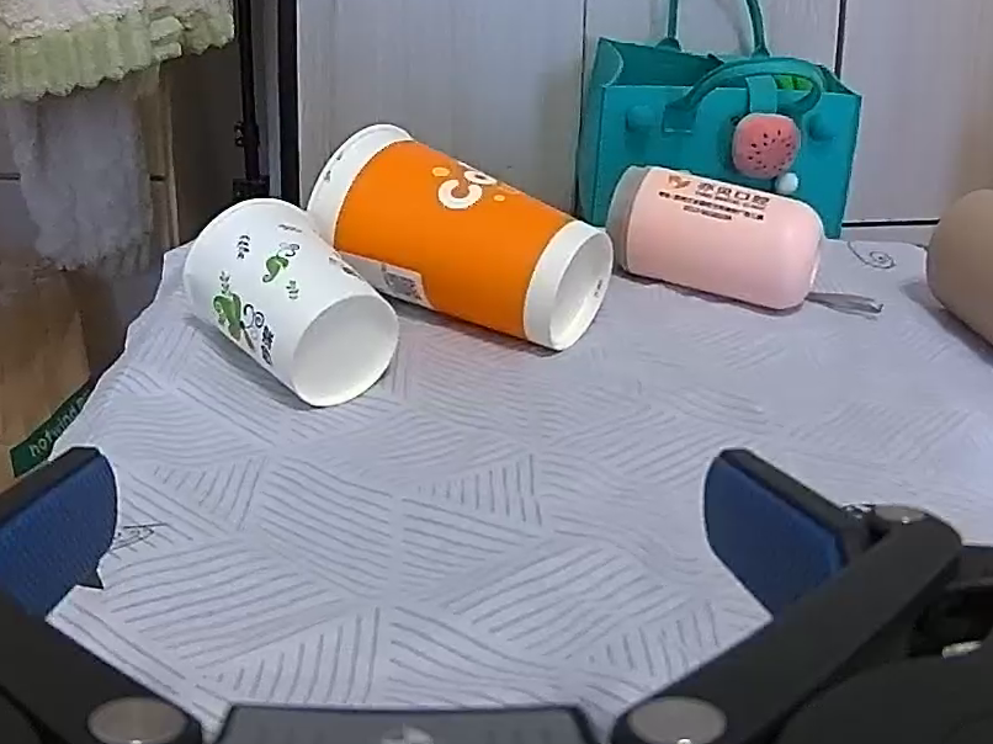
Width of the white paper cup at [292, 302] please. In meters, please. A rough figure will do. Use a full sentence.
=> Measured across, the white paper cup at [292, 302] comes to 0.06 m.
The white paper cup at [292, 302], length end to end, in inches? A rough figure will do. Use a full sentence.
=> The longest side of the white paper cup at [292, 302] is approximately 4 in.
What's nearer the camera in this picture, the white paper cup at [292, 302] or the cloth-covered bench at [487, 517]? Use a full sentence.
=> Measured from the camera, the closer of the white paper cup at [292, 302] and the cloth-covered bench at [487, 517] is the cloth-covered bench.
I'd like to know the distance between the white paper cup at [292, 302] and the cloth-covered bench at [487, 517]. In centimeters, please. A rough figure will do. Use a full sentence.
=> The Euclidean distance from the white paper cup at [292, 302] to the cloth-covered bench at [487, 517] measures 12 cm.
